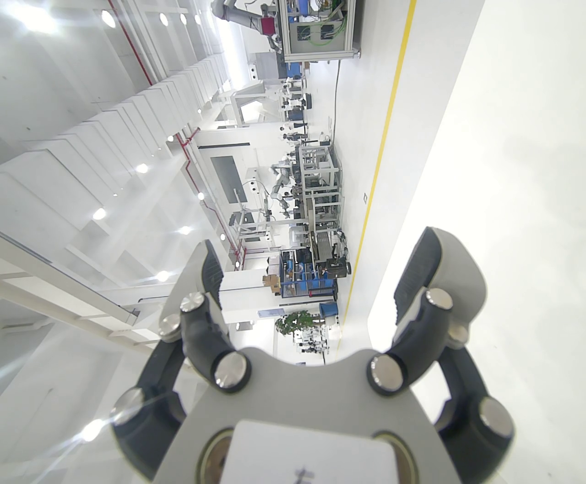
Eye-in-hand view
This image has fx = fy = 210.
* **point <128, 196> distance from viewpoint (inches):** 180
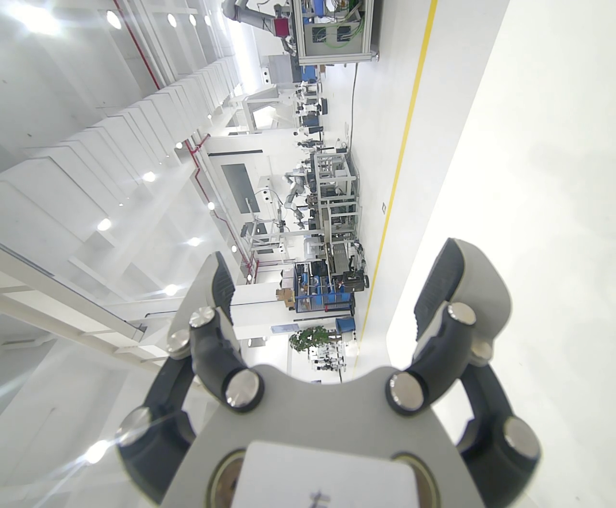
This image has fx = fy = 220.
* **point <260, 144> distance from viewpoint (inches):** 252
